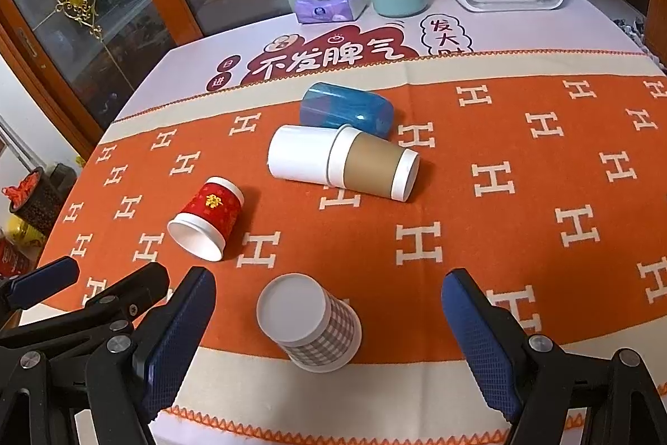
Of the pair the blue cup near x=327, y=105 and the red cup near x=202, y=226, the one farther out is the blue cup.
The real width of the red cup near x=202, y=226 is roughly 6.0 cm.
